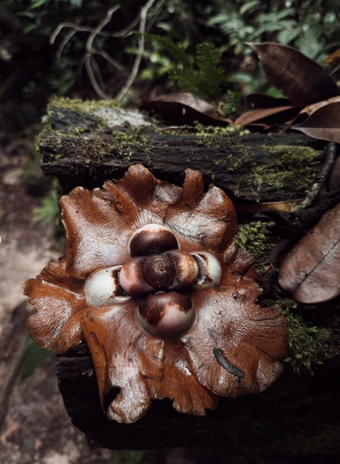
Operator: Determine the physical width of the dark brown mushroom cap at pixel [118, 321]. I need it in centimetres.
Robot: Around 13.1 centimetres
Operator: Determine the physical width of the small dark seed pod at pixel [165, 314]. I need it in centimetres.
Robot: Around 2.8 centimetres
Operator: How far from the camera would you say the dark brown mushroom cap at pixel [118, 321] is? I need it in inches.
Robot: Around 8.1 inches
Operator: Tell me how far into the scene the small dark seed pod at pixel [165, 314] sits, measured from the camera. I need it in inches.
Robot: Around 7.8 inches
